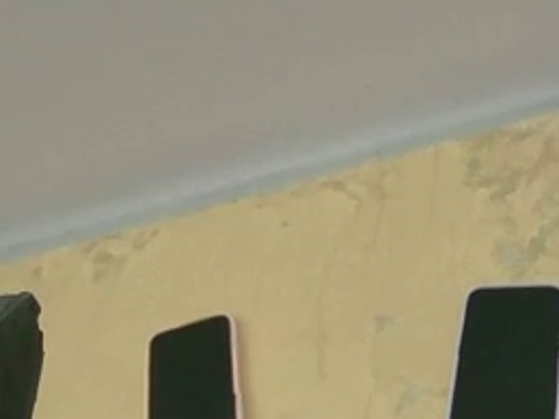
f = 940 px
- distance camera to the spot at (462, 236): 0.739 m
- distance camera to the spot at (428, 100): 0.832 m
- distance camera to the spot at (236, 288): 0.783 m
